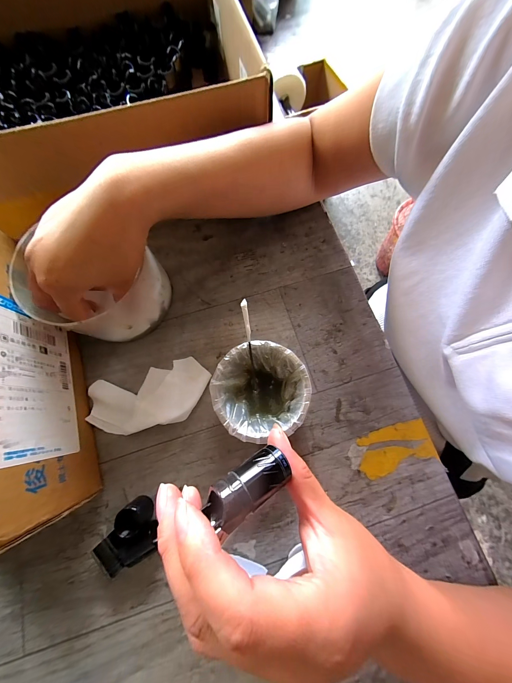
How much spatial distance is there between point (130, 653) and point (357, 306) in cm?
37.9

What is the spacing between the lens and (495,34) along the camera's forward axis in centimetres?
12.8

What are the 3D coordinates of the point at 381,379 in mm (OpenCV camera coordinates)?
(135, 39, 261)

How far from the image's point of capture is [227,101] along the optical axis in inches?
8.78

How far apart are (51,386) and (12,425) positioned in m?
0.05

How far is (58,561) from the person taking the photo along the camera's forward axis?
229 millimetres

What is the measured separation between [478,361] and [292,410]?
182mm

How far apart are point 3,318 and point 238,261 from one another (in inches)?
8.65

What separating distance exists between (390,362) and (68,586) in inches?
14.54

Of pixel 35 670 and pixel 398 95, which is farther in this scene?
pixel 35 670

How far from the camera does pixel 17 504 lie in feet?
0.53

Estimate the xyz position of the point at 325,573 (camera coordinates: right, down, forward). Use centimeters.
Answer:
(3.1, 10.3, 11.1)

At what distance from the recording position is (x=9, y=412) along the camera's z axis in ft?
0.57

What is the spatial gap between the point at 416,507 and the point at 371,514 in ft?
0.14

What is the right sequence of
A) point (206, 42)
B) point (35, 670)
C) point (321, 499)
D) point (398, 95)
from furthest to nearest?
point (206, 42), point (35, 670), point (398, 95), point (321, 499)

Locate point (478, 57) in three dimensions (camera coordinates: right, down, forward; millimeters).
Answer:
(132, -169, 137)

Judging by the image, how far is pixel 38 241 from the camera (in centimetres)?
17.7

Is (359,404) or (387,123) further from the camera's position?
(359,404)

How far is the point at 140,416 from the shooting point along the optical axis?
0.786ft

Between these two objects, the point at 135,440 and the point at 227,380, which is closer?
the point at 227,380

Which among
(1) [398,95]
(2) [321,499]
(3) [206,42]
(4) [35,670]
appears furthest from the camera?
(3) [206,42]

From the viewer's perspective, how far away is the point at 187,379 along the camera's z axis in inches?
10.20

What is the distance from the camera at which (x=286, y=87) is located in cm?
86.4
